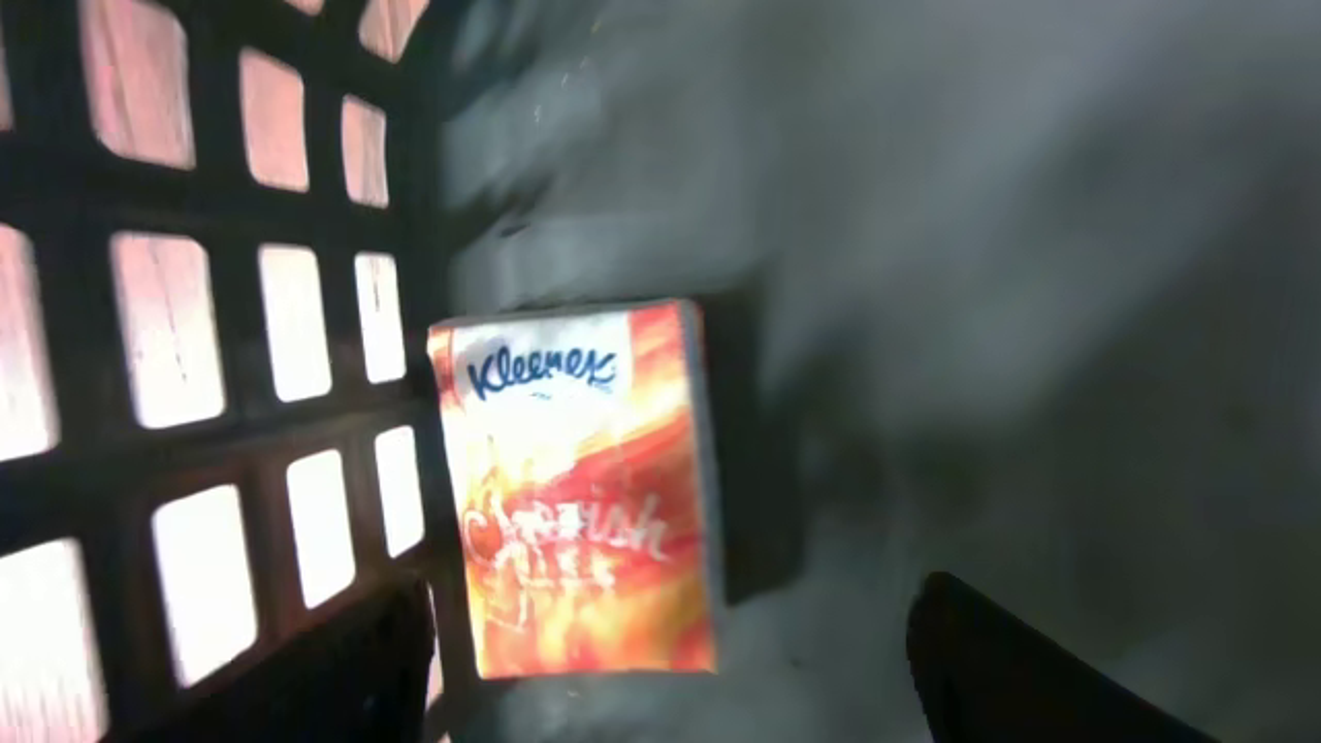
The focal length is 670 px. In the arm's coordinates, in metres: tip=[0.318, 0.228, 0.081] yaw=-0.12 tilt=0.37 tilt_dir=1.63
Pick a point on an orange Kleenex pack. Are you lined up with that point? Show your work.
Orange Kleenex pack: at (578, 486)
Spot straight below the gripper: (671, 538)
Error right in the picture: about -0.018 m
Error up in the picture: about 0.009 m
Picture right, in the arm's axes = (cos(yaw), sin(yaw)) = (cos(-0.12), sin(-0.12)) = (0.993, -0.120)
Picture up, in the arm's axes = (-sin(yaw), cos(yaw)) = (0.120, 0.993)
Move = error right * picture right + error up * picture up = -0.018 * (0.993, -0.120) + 0.009 * (0.120, 0.993) = (-0.017, 0.011) m
New position = tip + move = (0.318, 0.228) + (-0.017, 0.011) = (0.301, 0.239) m
Distance to move = sqrt((-0.017)^2 + 0.011^2) = 0.02025 m
Lined up (within 0.02 m)? 0.02025 >= 0.02, so no
